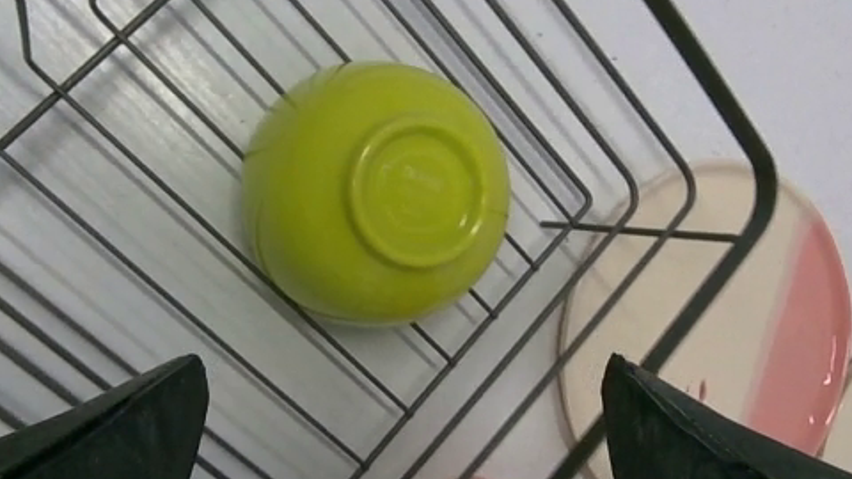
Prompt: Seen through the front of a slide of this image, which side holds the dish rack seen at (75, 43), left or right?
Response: left

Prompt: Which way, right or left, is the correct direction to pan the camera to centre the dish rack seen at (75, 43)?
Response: left

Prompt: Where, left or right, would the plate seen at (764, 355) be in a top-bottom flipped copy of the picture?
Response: right

